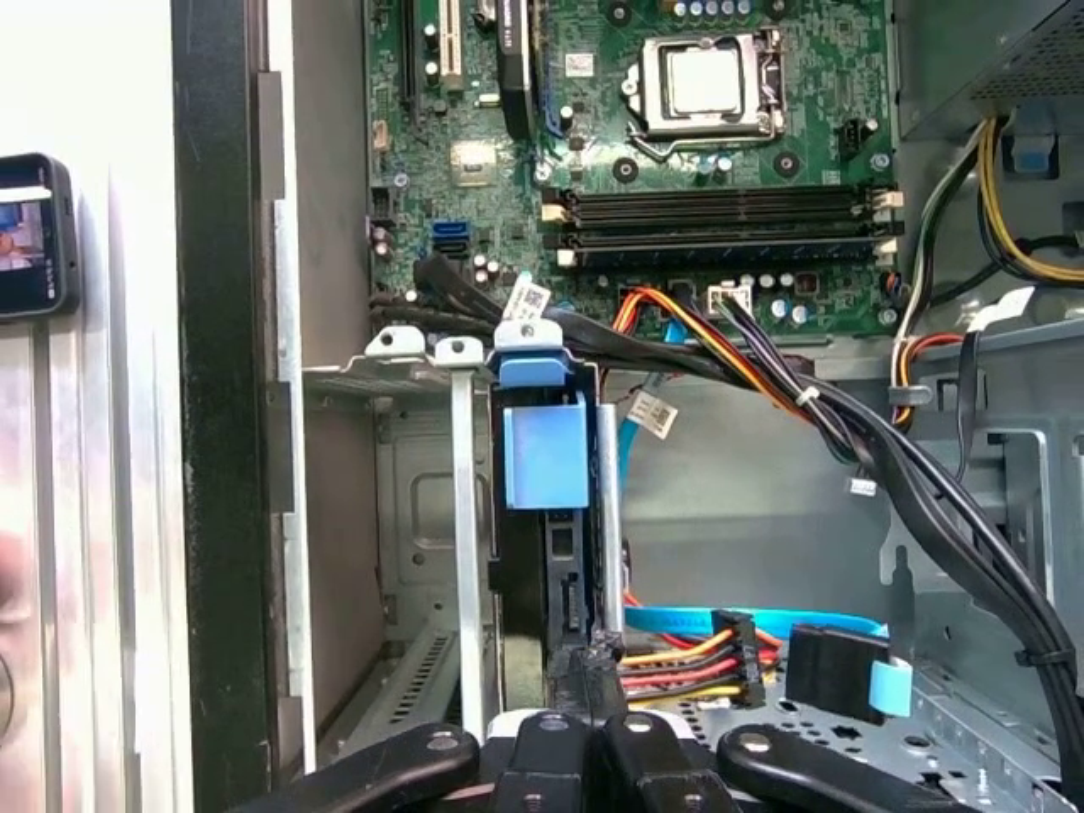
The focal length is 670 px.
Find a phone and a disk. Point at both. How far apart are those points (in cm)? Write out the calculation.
Phone: pixel (26, 239), depth ≈ 32.2 cm
Disk: pixel (559, 568), depth ≈ 17.6 cm
Gap in the image plane ≈ 28.4 cm
Depth gap = 32.2 - 17.6 = 14.6 cm
Straight-line distance = √(gap in the image plane² + depth gap²) = √(28.4² + 14.6²) = 31.9 cm
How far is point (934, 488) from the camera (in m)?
0.230
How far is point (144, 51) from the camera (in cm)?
33.3
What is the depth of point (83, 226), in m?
0.333
